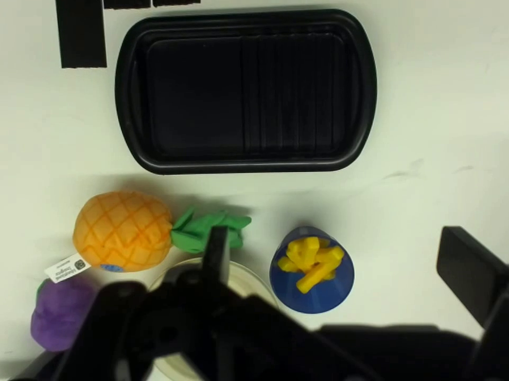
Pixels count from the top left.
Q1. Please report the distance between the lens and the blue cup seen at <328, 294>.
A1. I'd say 14.2 inches.

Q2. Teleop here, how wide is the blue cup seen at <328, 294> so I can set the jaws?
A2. I'd say 3.0 inches.

